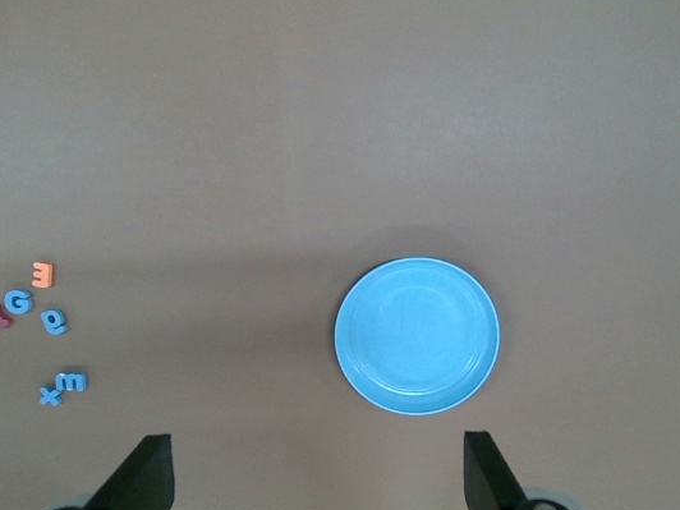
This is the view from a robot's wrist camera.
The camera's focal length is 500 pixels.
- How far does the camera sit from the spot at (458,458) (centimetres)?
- About 63.4 cm from the camera.
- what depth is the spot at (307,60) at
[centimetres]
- Its depth is about 57.6 cm.
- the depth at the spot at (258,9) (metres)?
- Its depth is about 0.572 m.
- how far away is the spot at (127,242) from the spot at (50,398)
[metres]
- Close to 0.234 m.
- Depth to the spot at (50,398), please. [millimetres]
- Roughly 647 mm from the viewpoint.
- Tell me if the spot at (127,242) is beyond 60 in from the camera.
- No.
